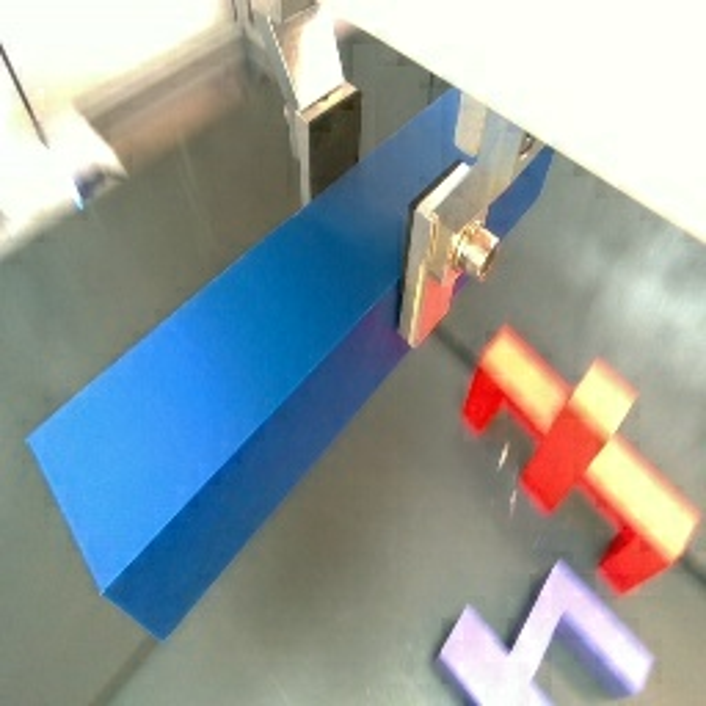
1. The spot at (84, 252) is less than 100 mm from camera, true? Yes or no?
No.
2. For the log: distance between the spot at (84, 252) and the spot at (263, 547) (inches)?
That's roughly 7.8 in.
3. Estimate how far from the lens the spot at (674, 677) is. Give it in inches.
Looks like 11.6 in.
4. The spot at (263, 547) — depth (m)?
The camera is 0.331 m from the spot at (263, 547).
